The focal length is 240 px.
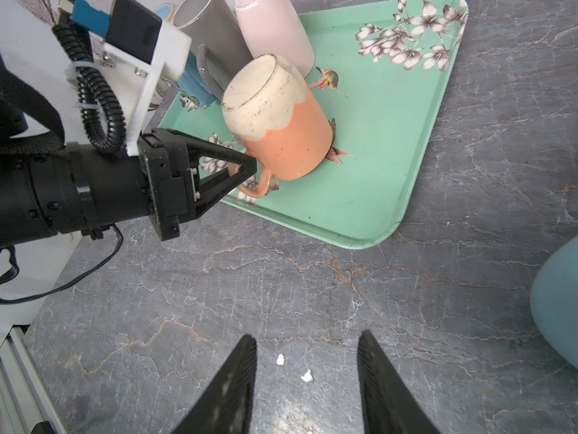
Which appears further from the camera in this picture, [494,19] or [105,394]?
[105,394]

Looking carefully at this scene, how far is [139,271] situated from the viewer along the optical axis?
37.6 centimetres

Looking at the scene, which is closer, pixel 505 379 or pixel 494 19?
pixel 505 379

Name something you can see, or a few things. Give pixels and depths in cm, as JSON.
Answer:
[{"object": "mug", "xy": [280, 124], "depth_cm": 22.3}, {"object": "tray", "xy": [382, 157], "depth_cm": 25.2}]

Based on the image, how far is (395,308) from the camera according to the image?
207mm

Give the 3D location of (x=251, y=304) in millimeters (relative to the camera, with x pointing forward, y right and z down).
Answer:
(273, -39, 88)

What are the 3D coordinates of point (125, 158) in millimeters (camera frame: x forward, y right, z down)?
(187, -119, -41)

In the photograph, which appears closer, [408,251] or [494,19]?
[408,251]

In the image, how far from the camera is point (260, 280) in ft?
0.911

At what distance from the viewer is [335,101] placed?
0.306m

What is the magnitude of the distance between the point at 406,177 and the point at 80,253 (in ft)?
1.804

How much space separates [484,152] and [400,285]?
139 mm

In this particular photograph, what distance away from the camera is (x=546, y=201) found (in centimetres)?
18.1

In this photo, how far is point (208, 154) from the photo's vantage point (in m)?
0.215

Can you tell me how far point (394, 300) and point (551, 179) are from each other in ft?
0.510

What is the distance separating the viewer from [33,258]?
18.73 inches

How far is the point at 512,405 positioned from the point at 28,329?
2.188 ft

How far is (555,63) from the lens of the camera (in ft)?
0.680
